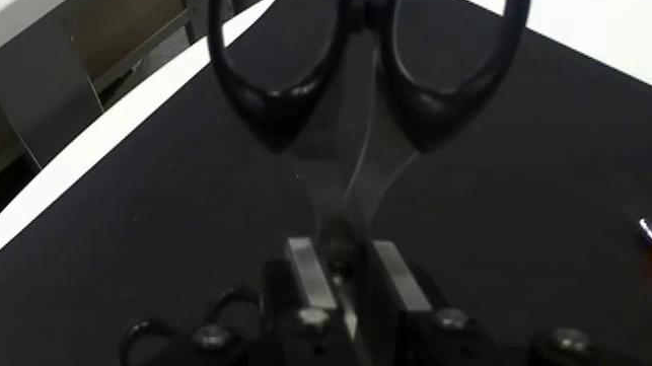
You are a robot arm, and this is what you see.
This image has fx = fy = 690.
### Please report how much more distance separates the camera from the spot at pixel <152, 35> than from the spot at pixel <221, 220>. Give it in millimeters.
~456 mm.

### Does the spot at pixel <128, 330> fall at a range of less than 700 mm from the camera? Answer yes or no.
Yes.

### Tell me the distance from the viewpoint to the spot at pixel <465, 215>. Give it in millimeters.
~367 mm.

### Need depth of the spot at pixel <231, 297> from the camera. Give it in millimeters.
~334 mm.

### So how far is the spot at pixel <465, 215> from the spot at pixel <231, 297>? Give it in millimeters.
~126 mm.

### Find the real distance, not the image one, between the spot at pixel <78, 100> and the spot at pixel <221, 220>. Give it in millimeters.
~294 mm.

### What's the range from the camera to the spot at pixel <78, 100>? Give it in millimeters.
~593 mm.

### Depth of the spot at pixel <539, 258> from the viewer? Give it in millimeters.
~354 mm.

